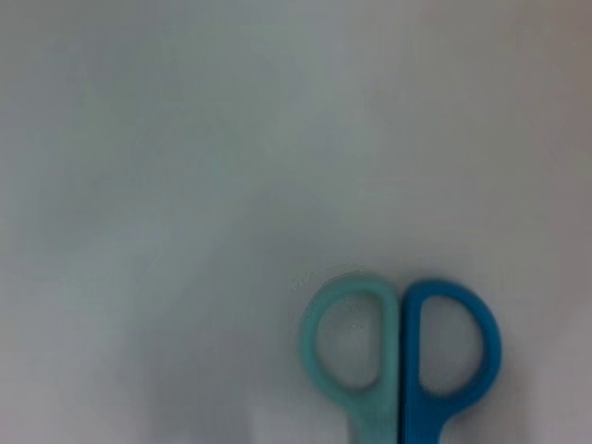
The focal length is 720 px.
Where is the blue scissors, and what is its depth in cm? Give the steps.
Location: (392, 411)
Edge pixels: (301, 359), (501, 359)
Apparent size = 501 - 301 = 200 px
Actual size ≈ 5.3 cm
Depth = focal length · actual size / apparent size = 720 · 5.3 / 200 = 19.1 cm
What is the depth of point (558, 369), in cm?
19.5
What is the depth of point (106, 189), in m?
0.20
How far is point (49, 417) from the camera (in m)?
0.20
